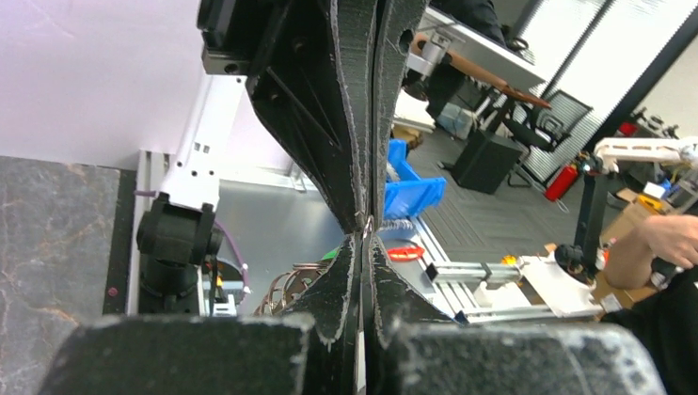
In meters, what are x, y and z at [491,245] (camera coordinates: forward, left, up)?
(2.630, -0.938, -0.318)

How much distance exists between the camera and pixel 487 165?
3.191 metres

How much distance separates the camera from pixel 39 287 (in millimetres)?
483

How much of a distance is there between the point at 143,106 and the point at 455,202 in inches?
99.36

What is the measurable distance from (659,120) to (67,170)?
4.413 meters

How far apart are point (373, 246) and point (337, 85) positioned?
0.209ft

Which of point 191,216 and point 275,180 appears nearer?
point 191,216

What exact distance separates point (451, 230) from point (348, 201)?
8.245 feet

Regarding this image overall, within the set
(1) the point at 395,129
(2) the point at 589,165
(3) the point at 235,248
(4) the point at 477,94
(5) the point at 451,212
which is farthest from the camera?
(4) the point at 477,94

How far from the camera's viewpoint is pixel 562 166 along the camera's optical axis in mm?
3864

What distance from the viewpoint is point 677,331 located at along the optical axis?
818 mm

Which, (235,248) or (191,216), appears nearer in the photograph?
(191,216)

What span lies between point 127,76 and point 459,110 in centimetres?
382.8

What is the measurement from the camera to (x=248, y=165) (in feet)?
2.719

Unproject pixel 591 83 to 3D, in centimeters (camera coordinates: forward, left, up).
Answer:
(371.8, -230.0, 108.7)

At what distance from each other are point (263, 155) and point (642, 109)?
409.0cm

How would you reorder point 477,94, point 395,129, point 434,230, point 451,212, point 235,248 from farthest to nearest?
point 477,94 > point 451,212 > point 434,230 > point 395,129 > point 235,248

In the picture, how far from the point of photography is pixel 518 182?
150.88 inches

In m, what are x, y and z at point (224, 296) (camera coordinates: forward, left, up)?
(0.568, 0.171, -0.137)

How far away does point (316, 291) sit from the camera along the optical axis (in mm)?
94

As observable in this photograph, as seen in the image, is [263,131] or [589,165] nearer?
[589,165]

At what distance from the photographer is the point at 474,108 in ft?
13.548

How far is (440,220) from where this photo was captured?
2630 millimetres
